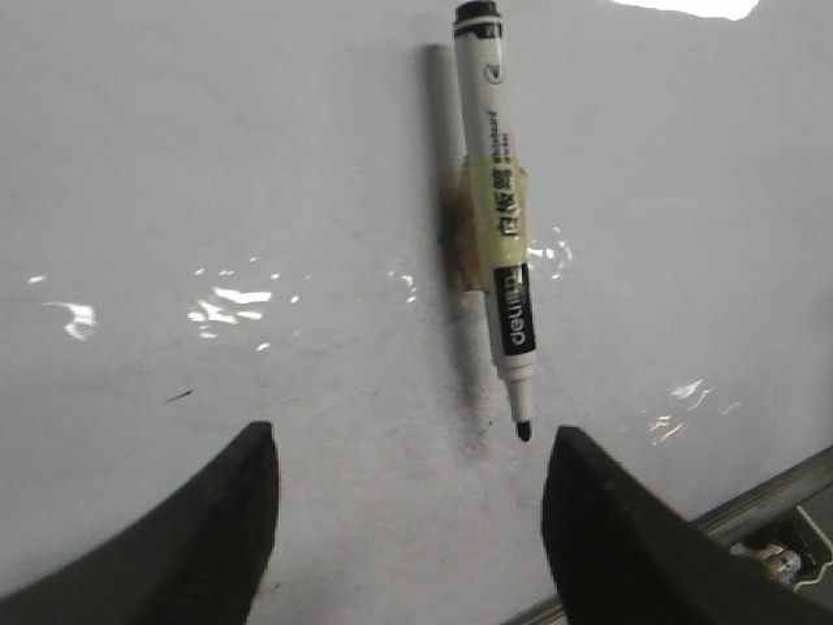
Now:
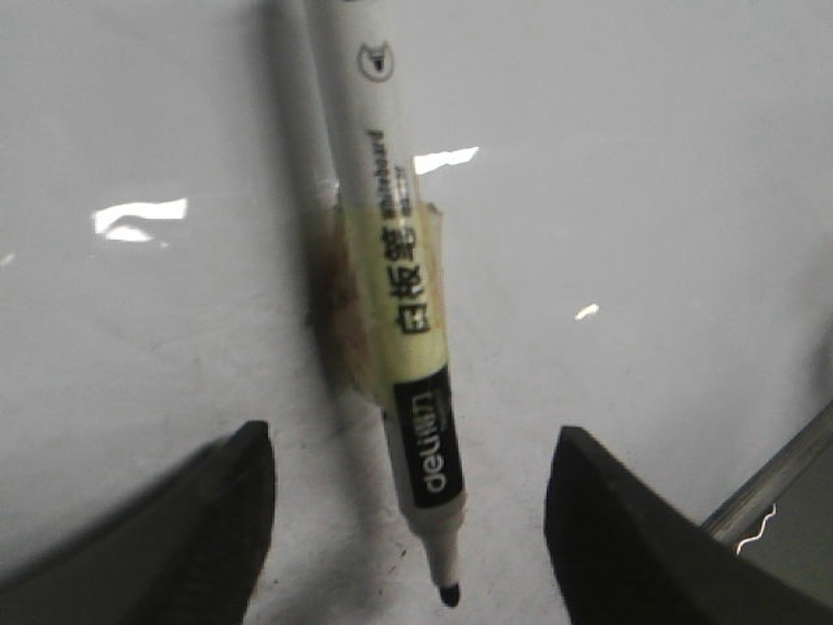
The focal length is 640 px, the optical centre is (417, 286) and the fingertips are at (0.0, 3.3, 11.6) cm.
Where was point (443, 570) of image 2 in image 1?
[520, 409]
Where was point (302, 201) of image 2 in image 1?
[442, 164]
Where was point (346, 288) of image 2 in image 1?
[466, 213]
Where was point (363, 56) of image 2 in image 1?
[487, 70]
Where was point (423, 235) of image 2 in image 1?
[516, 179]
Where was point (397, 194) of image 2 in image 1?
[502, 149]
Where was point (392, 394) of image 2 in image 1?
[492, 275]
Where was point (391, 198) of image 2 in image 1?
[499, 151]
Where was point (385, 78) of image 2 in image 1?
[499, 82]
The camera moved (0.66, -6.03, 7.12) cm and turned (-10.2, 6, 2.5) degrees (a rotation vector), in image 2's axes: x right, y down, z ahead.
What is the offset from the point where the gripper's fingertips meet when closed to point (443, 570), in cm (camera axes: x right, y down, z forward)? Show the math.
In image 1: (520, 409)
Lens distortion: small
With the camera's turn undone = (520, 409) rotated by (10.2, -6, -2.5) degrees = (453, 290)
Disparity in y = 290 - 570 = -280 px
Pixels from centre = 290 - 286 = 4 px
Depth = (focal length × move down - pixels from centre × move ahead) / disparity = (640 × (-6.03) - 4 × 7.12) / (-280) = (-3859.2 - 28.48) / (-280) = -3887.68 / (-280) = 13.9 cm
Right of the camera = (x - centre x) × depth / focal length = (443 - 417) × 13.9 / 640 = 0.6 cm
Down from the camera = (y - centre y) × depth / focal length = (570 - 286) × 13.9 / 640 = 6.2 cm
Offset = (right, down, depth) - fingertips = (0.6, 6.2, 13.9) - (0.0, 3.3, 11.6) = (0.6, 2.9, 2.3) cm
Would closing now pinch that exact spot? no
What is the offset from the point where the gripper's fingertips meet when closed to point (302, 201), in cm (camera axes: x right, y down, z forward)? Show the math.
In image 1: (442, 164)
Lens distortion: small
With the camera's turn undone = (442, 164) rotated by (10.2, -6, -2.5) degrees = (366, 40)
Disparity in y = 40 - 201 = -161 px
Pixels from centre = 40 - 286 = -246 px
Depth = (focal length × move down - pixels from centre × move ahead) / disparity = (640 × (-6.03) - (-246) × 7.12) / (-161) = (-3859.2 - (-1751.52)) / (-161) = -2107.68 / (-161) = 13.1 cm
Right of the camera = (x - centre x) × depth / focal length = (302 - 417) × 13.1 / 640 = -2.4 cm
Down from the camera = (y - centre y) × depth / focal length = (201 - 286) × 13.1 / 640 = -1.7 cm
Offset = (right, down, depth) - fingertips = (-2.4, -1.7, 13.1) - (0.0, 3.3, 11.6) = (-2.4, -5.0, 1.5) cm
Would closing now pinch that exact spot? no
